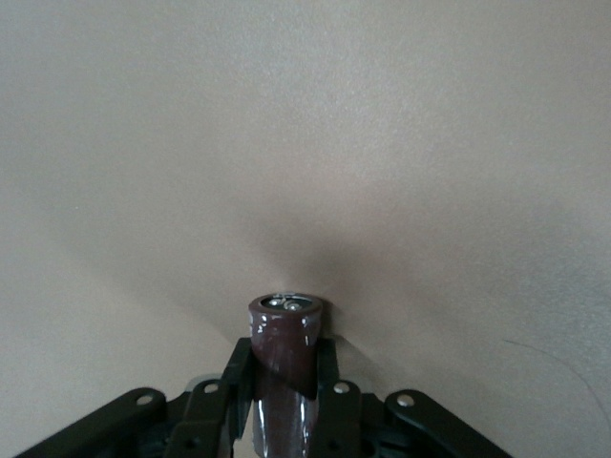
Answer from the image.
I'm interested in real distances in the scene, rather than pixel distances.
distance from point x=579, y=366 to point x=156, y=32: 223 mm
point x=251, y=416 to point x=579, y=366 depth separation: 38 mm
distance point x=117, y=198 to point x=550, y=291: 194 mm
